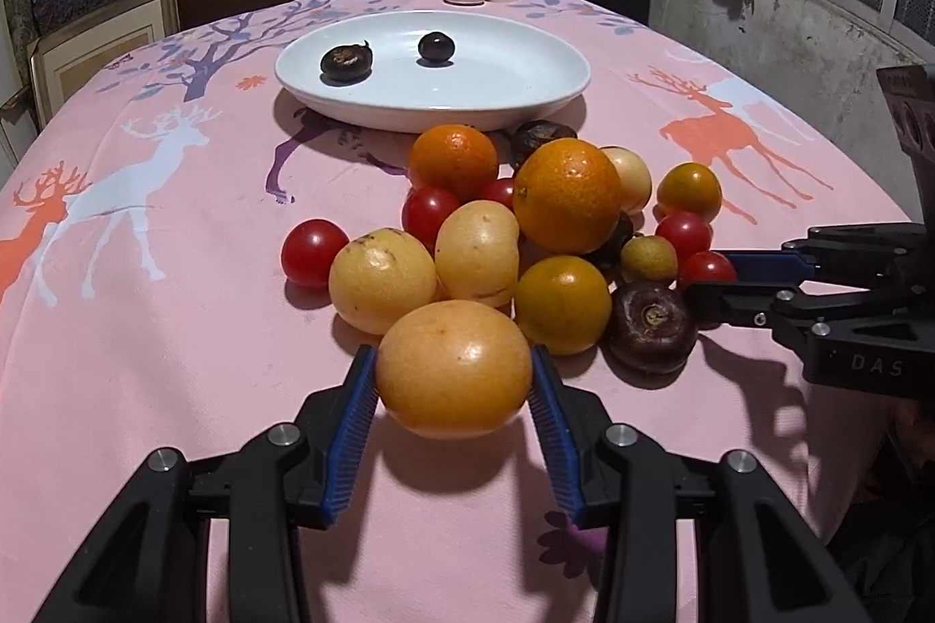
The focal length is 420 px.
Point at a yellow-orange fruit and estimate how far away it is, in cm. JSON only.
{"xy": [454, 368], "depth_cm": 10.1}
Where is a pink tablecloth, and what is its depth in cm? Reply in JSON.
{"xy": [118, 350], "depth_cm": 14.2}
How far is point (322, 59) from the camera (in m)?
0.313
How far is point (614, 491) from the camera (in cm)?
6.3
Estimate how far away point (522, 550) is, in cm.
10.2
